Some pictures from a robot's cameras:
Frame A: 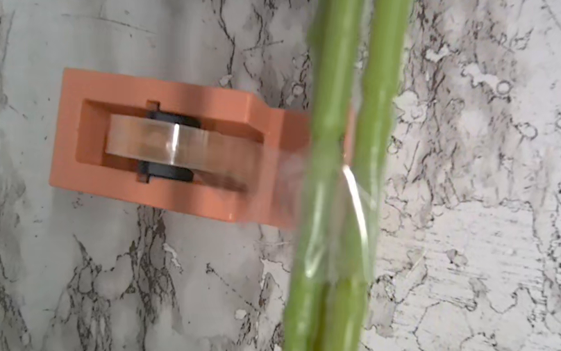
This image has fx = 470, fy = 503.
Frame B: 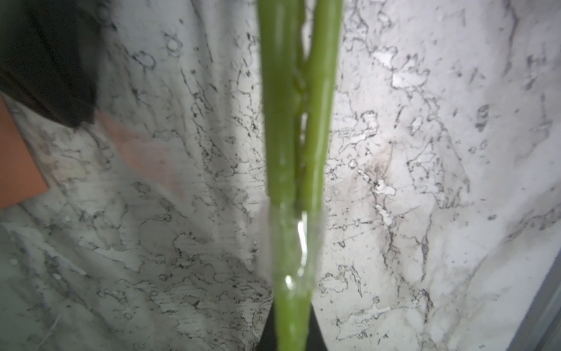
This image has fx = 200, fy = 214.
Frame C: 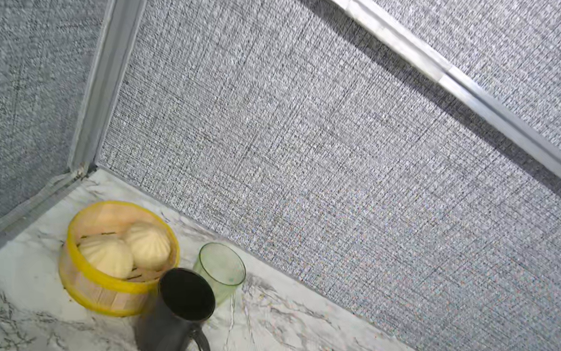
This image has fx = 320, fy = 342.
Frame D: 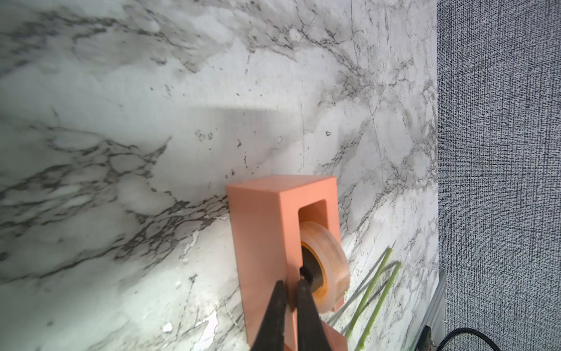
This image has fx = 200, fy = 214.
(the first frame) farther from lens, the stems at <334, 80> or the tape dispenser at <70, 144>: The tape dispenser.
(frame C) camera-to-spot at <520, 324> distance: 78.9 cm.
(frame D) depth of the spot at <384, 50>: 26.6 cm.
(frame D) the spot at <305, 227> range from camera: 10.5 cm.
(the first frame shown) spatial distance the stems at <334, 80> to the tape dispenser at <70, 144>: 13.7 cm.
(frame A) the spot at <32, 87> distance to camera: 24.5 cm.
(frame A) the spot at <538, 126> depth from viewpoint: 18.8 cm.
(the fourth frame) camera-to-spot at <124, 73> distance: 8.9 cm.
